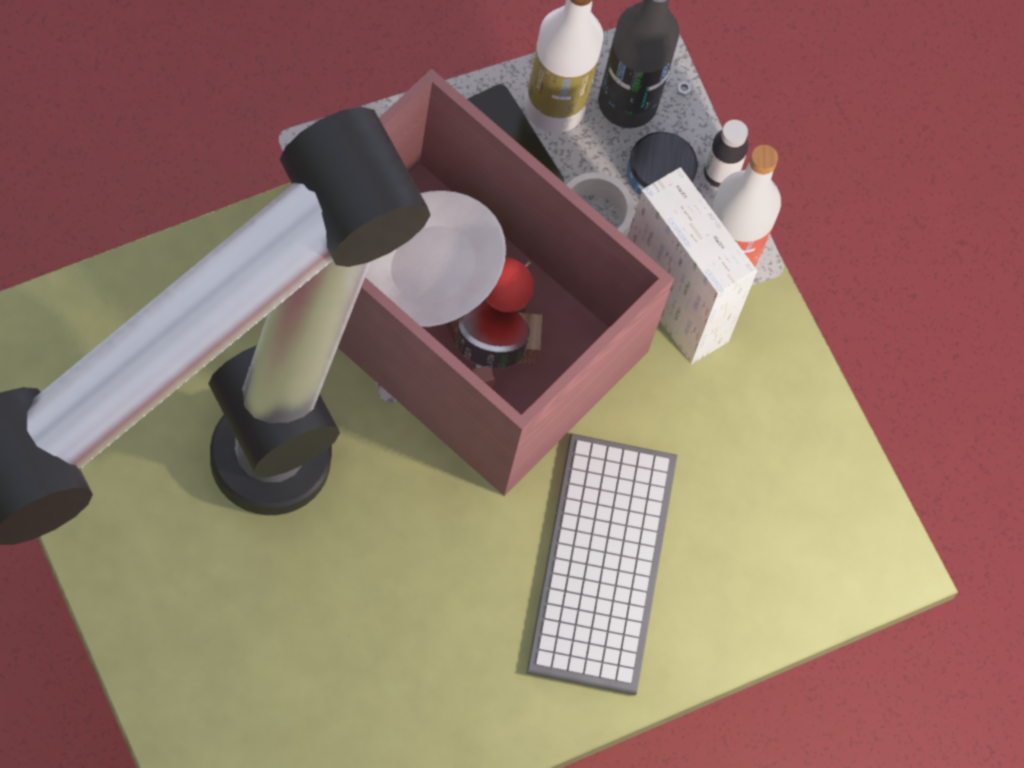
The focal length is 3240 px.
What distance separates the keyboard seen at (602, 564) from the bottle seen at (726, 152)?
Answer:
0.53 metres
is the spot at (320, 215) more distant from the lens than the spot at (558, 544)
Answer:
no
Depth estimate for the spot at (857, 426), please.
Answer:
3.91 metres
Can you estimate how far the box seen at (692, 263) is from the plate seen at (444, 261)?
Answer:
0.30 metres
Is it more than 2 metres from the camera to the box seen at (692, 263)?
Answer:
yes
